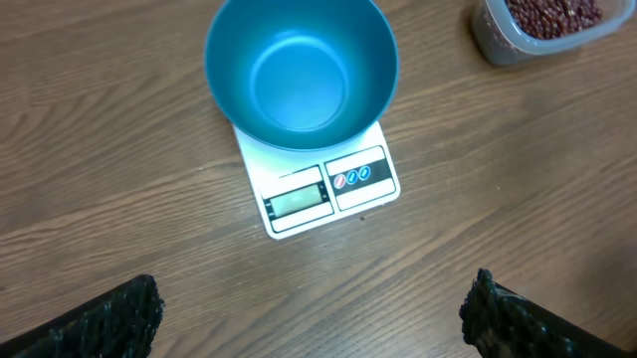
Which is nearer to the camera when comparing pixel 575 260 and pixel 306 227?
pixel 306 227

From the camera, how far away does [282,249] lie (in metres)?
0.350

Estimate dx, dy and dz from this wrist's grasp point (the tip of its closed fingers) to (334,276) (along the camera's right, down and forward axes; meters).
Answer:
(0.018, 0.071, 0.256)

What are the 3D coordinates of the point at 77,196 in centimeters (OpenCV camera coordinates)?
(-25.7, 1.7, 34.0)

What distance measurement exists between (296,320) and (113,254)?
20.3cm

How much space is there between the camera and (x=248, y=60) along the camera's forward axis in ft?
1.073

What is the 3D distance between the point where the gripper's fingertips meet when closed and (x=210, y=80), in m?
0.226

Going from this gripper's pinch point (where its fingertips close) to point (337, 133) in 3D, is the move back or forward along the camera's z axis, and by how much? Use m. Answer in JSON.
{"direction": "forward", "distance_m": 0.228}

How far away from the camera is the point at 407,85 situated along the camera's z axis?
0.391m

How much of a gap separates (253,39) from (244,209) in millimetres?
176

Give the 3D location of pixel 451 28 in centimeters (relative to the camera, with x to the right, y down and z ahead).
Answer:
(16.8, -19.3, 40.9)

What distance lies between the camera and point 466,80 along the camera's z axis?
400mm

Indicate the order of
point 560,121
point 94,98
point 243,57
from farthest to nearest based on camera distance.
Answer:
point 560,121 > point 94,98 > point 243,57

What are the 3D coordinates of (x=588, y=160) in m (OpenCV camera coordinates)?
(0.335, -0.024, 0.398)

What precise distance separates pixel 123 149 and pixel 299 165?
0.634ft

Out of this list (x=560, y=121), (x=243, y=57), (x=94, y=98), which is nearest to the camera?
(x=243, y=57)

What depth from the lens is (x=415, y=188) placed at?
0.373 meters

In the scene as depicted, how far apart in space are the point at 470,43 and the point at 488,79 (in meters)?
0.052

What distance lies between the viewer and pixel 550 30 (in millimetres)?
360

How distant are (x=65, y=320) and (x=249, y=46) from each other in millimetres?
304

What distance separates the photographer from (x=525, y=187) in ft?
1.264

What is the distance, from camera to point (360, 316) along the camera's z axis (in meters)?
0.347

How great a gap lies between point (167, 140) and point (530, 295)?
446 mm

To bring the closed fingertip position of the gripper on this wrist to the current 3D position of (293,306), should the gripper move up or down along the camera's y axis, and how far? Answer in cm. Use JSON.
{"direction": "down", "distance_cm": 10.1}

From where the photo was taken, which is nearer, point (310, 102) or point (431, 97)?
point (310, 102)

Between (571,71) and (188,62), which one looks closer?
(188,62)

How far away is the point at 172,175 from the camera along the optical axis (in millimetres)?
352
